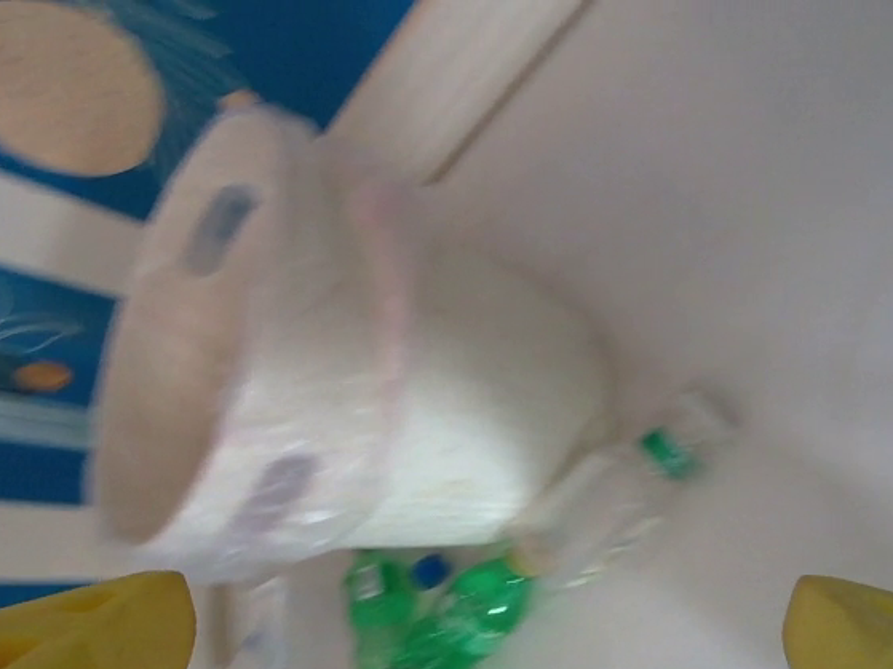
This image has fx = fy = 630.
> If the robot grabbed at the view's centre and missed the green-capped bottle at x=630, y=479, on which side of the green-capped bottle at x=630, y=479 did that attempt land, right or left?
left
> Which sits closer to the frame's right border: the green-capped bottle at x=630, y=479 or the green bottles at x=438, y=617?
the green-capped bottle
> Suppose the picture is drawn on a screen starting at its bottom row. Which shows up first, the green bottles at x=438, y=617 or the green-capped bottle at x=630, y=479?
the green bottles
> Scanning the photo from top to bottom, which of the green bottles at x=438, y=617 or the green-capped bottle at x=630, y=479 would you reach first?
the green-capped bottle
